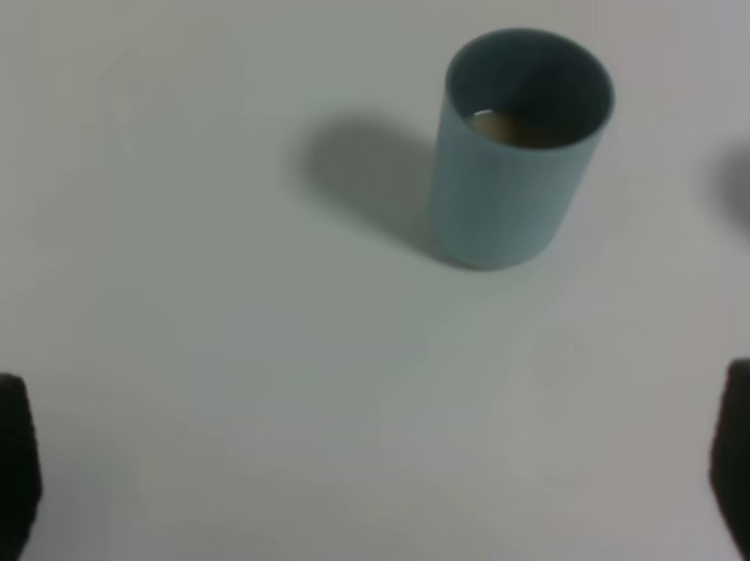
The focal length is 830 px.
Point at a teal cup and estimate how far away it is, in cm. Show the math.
Location: (506, 182)
Edges: (453, 259), (555, 34)
Apparent size = √((555 - 453)² + (259 - 34)²) = 247 px
True size ≈ 11.0 cm
Depth = focal length · true size / apparent size = 830 · 11.0 / 247 = 37.0 cm
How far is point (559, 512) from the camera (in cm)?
31.7
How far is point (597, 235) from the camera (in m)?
0.401
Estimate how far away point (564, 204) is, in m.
0.366
